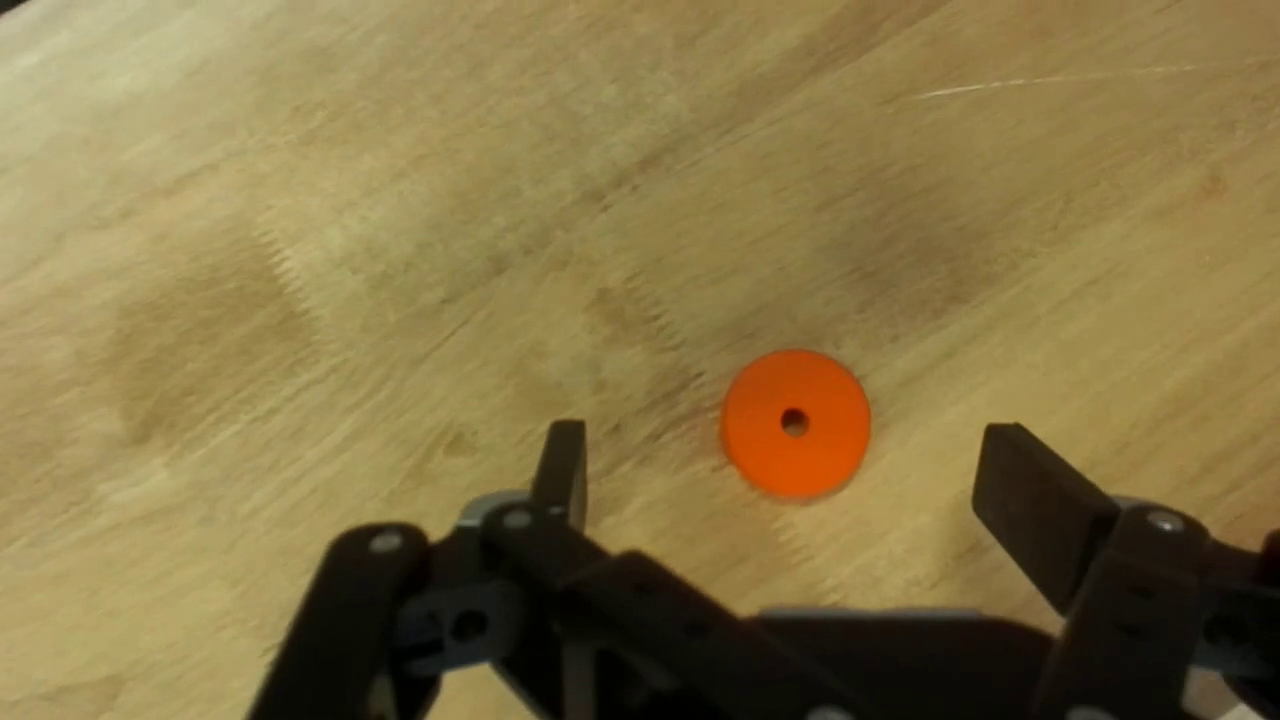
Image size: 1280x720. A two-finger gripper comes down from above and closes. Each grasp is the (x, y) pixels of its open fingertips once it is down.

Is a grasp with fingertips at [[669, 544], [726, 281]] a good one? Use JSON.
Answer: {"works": false, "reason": "slips"}

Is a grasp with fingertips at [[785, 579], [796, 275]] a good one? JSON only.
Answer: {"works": true}

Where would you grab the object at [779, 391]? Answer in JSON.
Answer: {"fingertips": [[747, 319], [836, 533]]}

